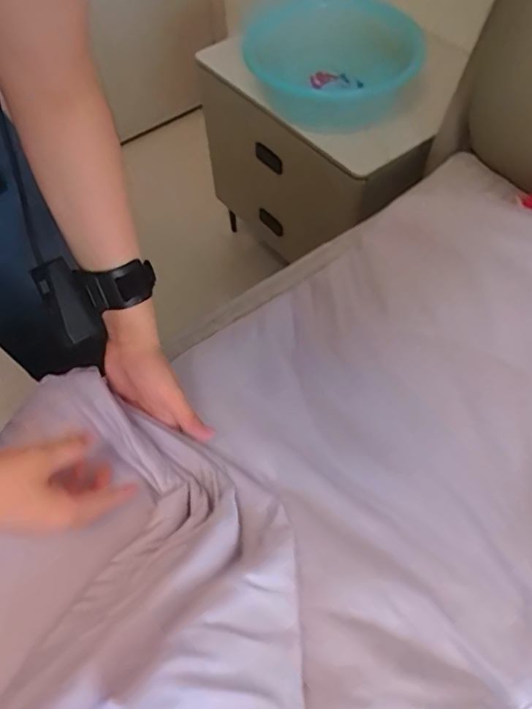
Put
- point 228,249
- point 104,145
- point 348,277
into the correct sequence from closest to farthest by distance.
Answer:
point 104,145 < point 348,277 < point 228,249

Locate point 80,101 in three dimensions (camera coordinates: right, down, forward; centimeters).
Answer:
(-13.5, -18.3, 40.5)

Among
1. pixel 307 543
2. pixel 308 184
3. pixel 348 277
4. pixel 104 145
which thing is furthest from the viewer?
pixel 308 184

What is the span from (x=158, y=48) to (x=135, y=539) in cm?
160.3

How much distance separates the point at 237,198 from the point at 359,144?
411 mm

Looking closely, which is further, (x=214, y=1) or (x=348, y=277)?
(x=214, y=1)

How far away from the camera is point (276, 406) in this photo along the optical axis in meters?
0.56

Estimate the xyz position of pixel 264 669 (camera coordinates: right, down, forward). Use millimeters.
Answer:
(-1, 233, 411)

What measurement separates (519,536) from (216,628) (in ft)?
0.81

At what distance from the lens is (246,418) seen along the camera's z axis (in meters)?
0.56

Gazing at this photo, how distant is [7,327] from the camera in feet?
2.05

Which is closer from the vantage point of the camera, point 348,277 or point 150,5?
point 348,277

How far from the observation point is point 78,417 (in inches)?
19.78

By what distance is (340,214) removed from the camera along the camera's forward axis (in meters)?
0.97

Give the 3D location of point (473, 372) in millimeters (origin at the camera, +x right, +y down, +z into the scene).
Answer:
(183, 16, 492)

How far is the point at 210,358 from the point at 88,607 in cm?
27.2

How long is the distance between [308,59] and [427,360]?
0.75 metres

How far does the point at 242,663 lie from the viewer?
40.3 cm

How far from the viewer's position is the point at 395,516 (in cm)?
49.0

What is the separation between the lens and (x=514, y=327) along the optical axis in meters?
0.50

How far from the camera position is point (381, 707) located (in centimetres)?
41.4

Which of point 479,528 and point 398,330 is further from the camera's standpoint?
point 398,330

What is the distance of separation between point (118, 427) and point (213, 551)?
0.448ft
